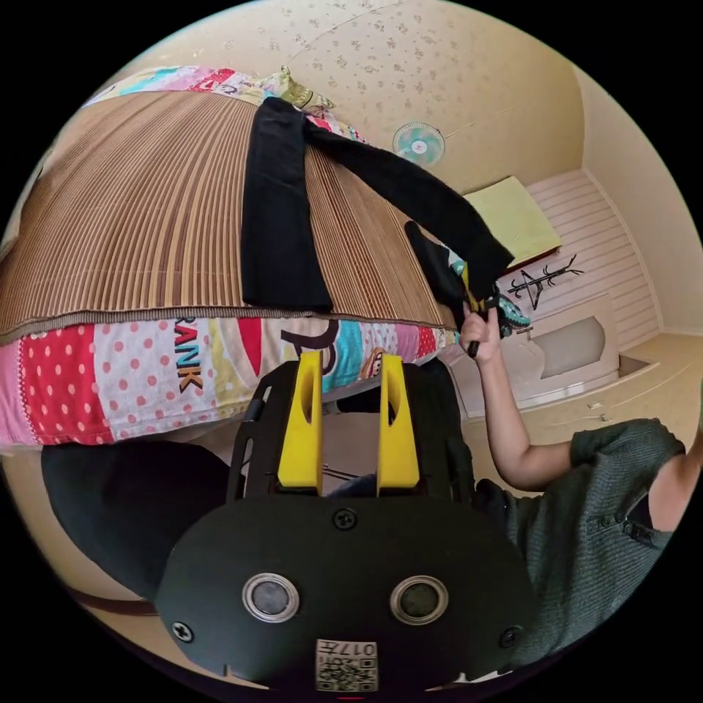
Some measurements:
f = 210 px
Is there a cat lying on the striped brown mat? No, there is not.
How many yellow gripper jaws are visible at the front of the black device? Two jaws.
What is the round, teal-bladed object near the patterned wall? It is an electric fan.
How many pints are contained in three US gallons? Three US gallons contain 24 US pints.
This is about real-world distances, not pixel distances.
What is the distance between the spot at pixel (450, 340) and the spot at pixel (219, 332), measured point to point? 28.7 in.
How far is the bed at (220, 351) away from the black pants at (282, 220)? 9.0 in.
I wonder if the black pants at (282, 220) is further away from the camera than the bed at (220, 351). Yes or no? Yes.
